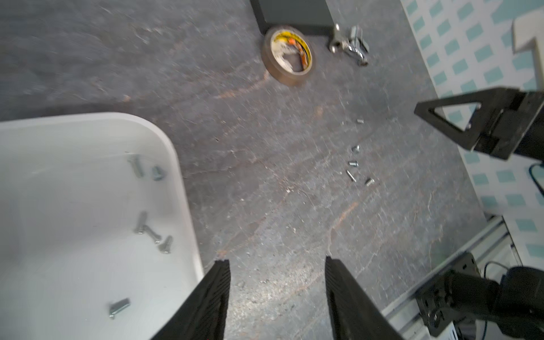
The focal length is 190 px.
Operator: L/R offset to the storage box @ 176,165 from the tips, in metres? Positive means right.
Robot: -0.092
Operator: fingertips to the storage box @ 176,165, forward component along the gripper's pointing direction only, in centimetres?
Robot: 9.8
